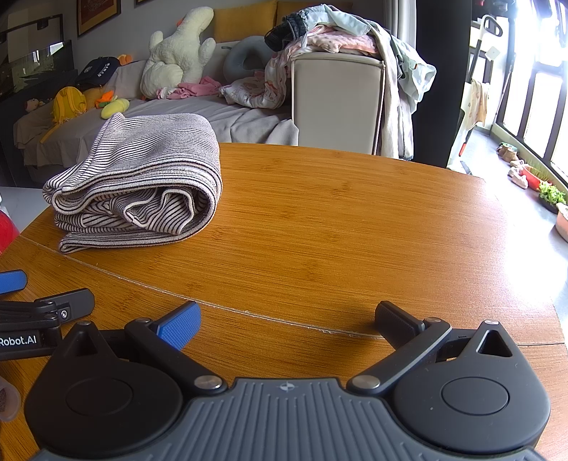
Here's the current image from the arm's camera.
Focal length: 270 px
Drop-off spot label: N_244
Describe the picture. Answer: A black gripper is over a wooden table with a folded striped cloth on it, with a sofa holding plush toys and a chair piled with clothes behind.
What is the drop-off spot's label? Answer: The drop-off spot's label is N_244.
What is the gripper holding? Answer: The gripper isn't holding anything.
Quick one: depth of the point at pixel (338, 101) (cm)? Leave out the unit. Answer: 62.8
How far from the camera would you say pixel (251, 117) is (cm)? Leave out the unit. Answer: 77.0
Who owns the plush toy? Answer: Can't tell from the photo.
Estimate, in the real 3D scene, the distance from the point at pixel (338, 101) to pixel (100, 161). (Unit: cm) Leave out the unit. Answer: 58.7
